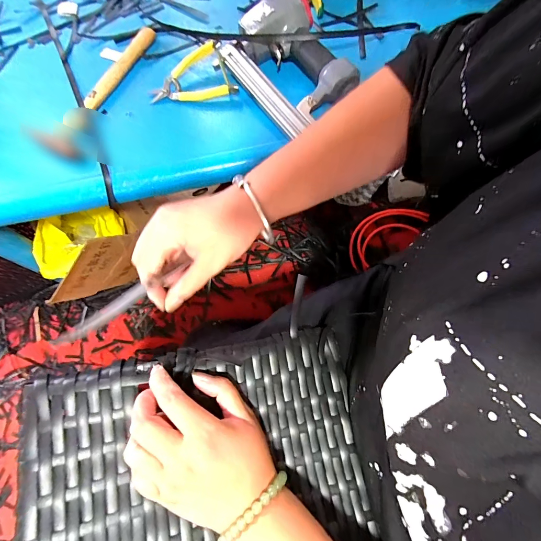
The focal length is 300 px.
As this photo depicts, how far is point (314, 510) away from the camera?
0.273m

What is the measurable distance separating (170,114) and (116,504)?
1.603 ft

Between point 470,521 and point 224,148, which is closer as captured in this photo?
point 470,521

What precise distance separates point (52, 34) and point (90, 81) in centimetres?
15.3

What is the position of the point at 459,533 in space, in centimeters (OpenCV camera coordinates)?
(10.7, 14.9, 17.0)

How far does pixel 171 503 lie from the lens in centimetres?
22.8

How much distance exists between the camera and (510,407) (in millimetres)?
156

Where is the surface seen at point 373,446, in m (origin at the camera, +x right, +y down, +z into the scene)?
(0.092, 0.157, 0.268)

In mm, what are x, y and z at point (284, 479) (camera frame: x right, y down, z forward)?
(12, 175, 251)

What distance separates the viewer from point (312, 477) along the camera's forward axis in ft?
0.929

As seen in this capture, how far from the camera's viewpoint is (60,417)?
24.9 cm

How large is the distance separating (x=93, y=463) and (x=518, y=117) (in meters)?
0.395

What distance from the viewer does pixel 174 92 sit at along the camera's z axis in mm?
473

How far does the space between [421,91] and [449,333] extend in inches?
8.20

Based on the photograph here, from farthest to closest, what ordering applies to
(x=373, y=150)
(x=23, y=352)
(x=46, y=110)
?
(x=23, y=352), (x=46, y=110), (x=373, y=150)

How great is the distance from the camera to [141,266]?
0.834 feet

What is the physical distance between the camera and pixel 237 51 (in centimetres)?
45.6

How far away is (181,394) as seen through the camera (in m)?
0.242

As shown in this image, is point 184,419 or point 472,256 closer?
point 472,256

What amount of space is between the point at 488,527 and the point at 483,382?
7.6 centimetres

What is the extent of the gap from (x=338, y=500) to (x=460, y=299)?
0.740 ft

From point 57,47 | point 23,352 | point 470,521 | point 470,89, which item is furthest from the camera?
point 23,352
